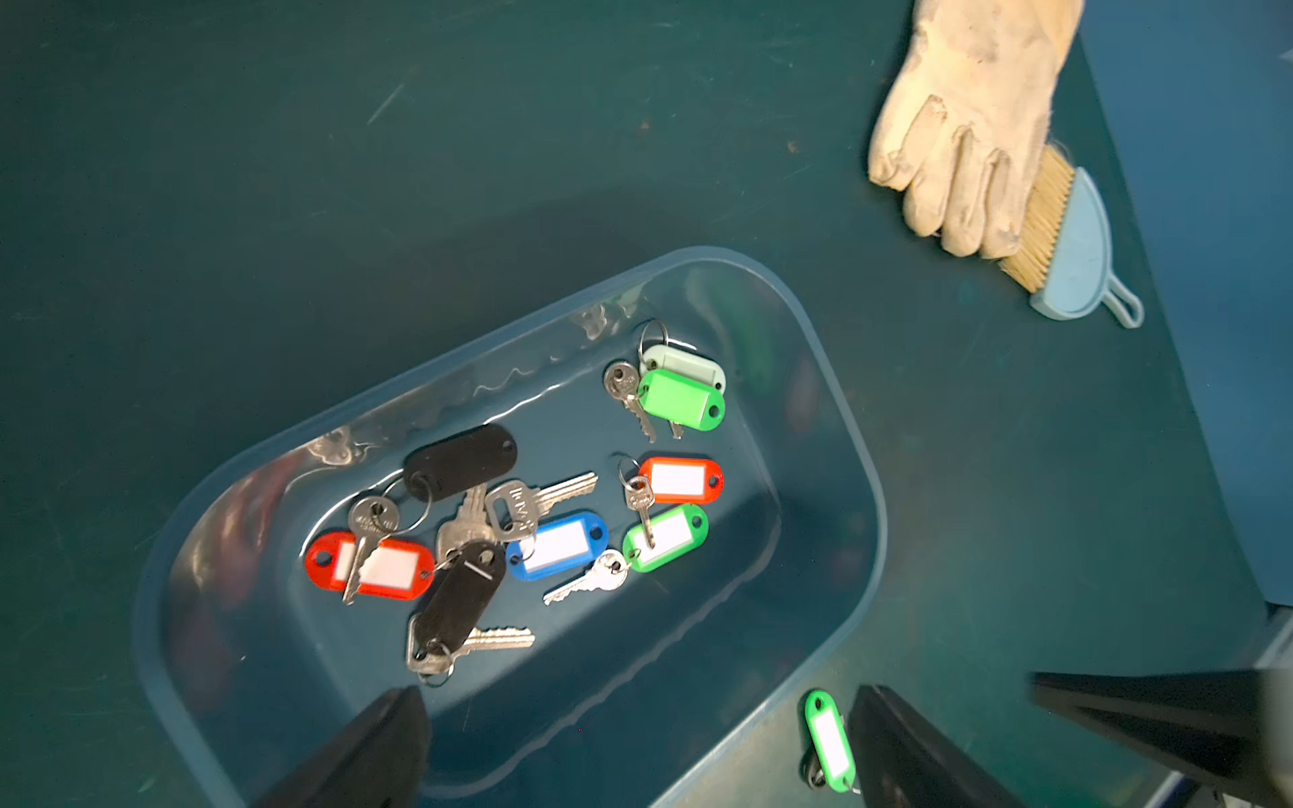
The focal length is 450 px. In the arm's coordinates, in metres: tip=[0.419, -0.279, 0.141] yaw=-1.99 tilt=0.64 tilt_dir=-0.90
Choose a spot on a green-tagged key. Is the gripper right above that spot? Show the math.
Green-tagged key: pixel (675, 399)
Where the gripper would land: (554, 566)
Error right in the picture ≈ 0.059 m
Error up in the picture ≈ 0.074 m
Picture right, in the arm's axes = (cos(yaw), sin(yaw)) = (cos(-1.99), sin(-1.99)) = (-0.407, -0.913)
Picture up, in the arm's axes = (-sin(yaw), cos(yaw)) = (0.913, -0.407)
Move = error right × picture right + error up × picture up = 0.059 × (-0.407, -0.913) + 0.074 × (0.913, -0.407) = (0.044, -0.084) m
New position = tip + move = (0.419, -0.279) + (0.044, -0.084) = (0.463, -0.363) m
Length of the move = √(0.044² + (-0.084)²) = 0.095 m
Lined up (within 0.02 m)? 0.095 ≥ 0.02, so no
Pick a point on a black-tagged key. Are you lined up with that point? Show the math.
Black-tagged key: pixel (469, 458)
Where the gripper would land: (554, 566)
Error right in the picture ≈ -0.039 m
Error up in the picture ≈ 0.046 m
Picture right, in the arm's axes = (cos(yaw), sin(yaw)) = (cos(-1.99), sin(-1.99)) = (-0.407, -0.913)
Picture up, in the arm's axes = (-sin(yaw), cos(yaw)) = (0.913, -0.407)
Move = error right × picture right + error up × picture up = -0.039 × (-0.407, -0.913) + 0.046 × (0.913, -0.407) = (0.058, 0.017) m
New position = tip + move = (0.419, -0.279) + (0.058, 0.017) = (0.477, -0.262) m
Length of the move = √(0.058² + 0.017²) = 0.060 m
Lined up (within 0.02 m)? 0.060 ≥ 0.02, so no
